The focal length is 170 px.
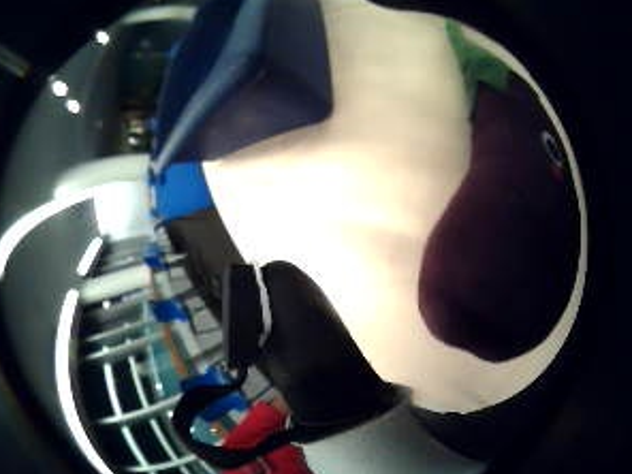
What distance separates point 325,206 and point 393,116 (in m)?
0.089

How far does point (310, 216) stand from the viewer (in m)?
0.155

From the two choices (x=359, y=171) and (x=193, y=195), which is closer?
(x=359, y=171)

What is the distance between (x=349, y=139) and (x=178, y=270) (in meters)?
3.651

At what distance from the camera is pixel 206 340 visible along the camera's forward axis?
1.509 metres

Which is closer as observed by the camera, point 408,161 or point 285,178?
point 408,161

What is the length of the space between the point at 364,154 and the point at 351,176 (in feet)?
0.063

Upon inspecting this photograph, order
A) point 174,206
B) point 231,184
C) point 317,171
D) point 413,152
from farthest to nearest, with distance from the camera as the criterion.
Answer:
point 174,206
point 231,184
point 317,171
point 413,152

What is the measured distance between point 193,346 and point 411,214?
93.73 inches

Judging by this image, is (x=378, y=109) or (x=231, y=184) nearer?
(x=378, y=109)

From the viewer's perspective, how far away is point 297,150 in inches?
5.68

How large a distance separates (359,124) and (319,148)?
39 millimetres

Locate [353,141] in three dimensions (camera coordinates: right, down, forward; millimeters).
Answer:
(32, -72, 119)

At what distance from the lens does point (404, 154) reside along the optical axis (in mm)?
104

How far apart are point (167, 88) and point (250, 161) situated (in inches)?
7.15

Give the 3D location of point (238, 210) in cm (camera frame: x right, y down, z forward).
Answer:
(-10.7, -3.7, 21.1)

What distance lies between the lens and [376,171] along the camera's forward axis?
117 millimetres

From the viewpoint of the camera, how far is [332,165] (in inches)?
5.23

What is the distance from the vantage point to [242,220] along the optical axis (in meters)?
0.211

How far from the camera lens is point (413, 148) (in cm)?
10.0

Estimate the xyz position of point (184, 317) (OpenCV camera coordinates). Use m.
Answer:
(-1.307, 0.895, 1.275)

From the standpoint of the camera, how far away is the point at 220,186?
8.71 inches

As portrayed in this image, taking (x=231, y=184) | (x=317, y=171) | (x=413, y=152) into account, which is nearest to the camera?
(x=413, y=152)
